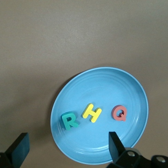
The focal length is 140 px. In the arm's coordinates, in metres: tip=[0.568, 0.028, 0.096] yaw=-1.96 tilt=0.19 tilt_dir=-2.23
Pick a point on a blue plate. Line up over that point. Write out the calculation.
Blue plate: pixel (112, 87)
Where the gripper would land: (62, 108)
Gap right in the picture ≈ 0.102 m
Gap up in the picture ≈ 0.034 m
Picture right, in the arm's axes = (cos(yaw), sin(yaw)) = (cos(-1.96), sin(-1.96)) = (-0.379, -0.925)
Picture up, in the arm's axes = (-sin(yaw), cos(yaw)) = (0.925, -0.379)
Move = gap right × picture right + gap up × picture up = 0.102 × (-0.379, -0.925) + 0.034 × (0.925, -0.379) = (-0.007, -0.107) m
Goal = tip + move = (0.568, 0.028) + (-0.007, -0.107) = (0.561, -0.079) m
Distance to move = √((-0.007)² + (-0.107)²) = 0.107 m
Lined up to begin with (within 0.02 m)? 0.107 ≥ 0.02, so no
